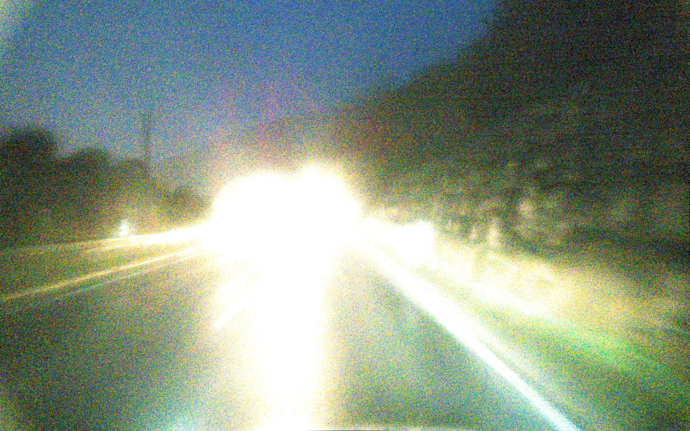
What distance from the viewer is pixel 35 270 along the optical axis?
12.9 m

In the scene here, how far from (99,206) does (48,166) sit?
2949 mm

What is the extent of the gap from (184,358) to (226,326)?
188 cm

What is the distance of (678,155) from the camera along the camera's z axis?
555 centimetres

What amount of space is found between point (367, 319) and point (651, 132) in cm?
447

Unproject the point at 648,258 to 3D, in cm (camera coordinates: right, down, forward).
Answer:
(293, 43, 570)

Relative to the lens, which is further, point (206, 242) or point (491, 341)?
point (206, 242)

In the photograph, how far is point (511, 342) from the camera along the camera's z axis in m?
6.76

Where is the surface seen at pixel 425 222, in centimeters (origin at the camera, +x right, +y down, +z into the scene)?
(226, 29, 1753)

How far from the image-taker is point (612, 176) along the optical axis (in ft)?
22.4

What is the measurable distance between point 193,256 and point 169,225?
5498 millimetres

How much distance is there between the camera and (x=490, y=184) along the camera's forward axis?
12.1 metres

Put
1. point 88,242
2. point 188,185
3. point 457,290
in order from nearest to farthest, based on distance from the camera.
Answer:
point 457,290, point 88,242, point 188,185

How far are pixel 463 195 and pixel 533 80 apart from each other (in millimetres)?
9706

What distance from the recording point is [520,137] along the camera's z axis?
10.7 meters

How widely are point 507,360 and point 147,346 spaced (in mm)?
4152

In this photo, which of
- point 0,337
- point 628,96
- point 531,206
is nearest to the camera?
point 628,96

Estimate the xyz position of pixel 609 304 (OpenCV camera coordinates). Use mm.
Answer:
(2869, 970, 6422)

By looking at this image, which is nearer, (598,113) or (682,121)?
(682,121)

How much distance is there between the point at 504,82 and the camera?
26.9 m

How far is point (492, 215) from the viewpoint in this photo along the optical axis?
1165 centimetres

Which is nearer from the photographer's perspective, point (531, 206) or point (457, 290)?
point (531, 206)

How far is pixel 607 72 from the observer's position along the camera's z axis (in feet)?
25.0
